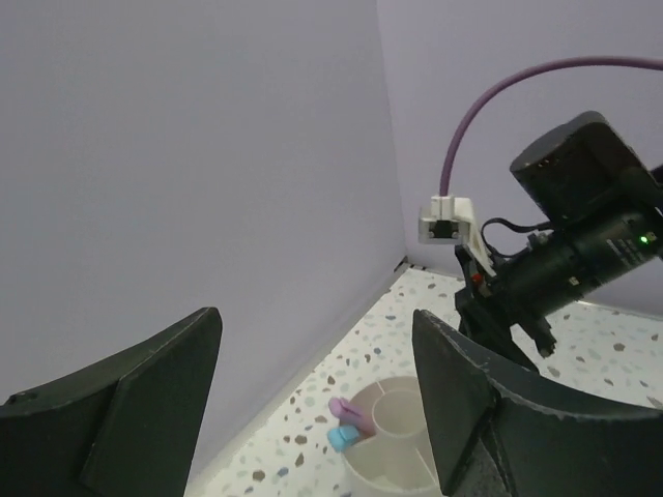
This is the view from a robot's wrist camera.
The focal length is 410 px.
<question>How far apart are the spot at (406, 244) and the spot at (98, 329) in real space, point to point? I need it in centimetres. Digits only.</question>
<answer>68.5</answer>
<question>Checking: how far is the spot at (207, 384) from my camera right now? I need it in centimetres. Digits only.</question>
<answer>13.3</answer>
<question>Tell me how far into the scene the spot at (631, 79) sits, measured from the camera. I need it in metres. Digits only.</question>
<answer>0.567</answer>
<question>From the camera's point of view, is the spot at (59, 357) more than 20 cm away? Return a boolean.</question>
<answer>True</answer>
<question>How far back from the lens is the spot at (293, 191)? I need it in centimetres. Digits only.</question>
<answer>62.5</answer>
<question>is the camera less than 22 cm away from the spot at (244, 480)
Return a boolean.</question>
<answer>False</answer>
